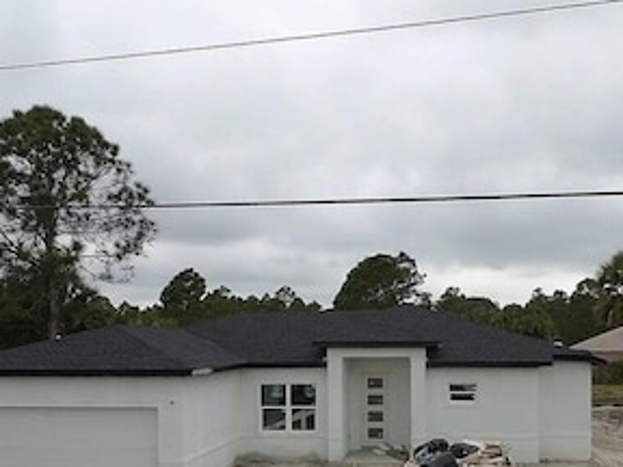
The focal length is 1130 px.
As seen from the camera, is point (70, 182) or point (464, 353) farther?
point (70, 182)

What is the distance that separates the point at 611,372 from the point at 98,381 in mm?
44374

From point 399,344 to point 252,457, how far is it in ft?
14.3

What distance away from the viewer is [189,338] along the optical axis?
26.9 m

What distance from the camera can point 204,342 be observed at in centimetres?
2706

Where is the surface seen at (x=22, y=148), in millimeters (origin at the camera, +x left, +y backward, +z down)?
(9976, -38563, -2949)

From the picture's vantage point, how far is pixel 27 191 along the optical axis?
38661mm

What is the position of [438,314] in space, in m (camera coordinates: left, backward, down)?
(-3.25, -29.20, 2.09)

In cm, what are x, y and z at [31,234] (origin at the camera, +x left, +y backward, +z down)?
(976, -3898, 4)

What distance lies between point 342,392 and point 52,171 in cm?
1715

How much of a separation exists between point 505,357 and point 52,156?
1946cm

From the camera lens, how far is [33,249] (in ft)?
128

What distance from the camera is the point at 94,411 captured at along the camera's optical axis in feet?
72.1

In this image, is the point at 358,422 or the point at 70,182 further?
the point at 70,182

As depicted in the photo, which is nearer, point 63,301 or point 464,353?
point 464,353

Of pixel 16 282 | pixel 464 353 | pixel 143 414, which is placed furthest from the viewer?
pixel 16 282

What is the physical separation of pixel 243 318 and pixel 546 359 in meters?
8.39

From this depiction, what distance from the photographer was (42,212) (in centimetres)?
3857

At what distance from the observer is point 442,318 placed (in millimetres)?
28542

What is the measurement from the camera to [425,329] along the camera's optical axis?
27.2 meters

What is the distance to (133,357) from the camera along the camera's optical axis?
22130 mm

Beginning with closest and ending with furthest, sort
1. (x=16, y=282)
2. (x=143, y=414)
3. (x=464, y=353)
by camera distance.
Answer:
(x=143, y=414) < (x=464, y=353) < (x=16, y=282)

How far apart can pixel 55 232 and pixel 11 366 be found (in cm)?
1749
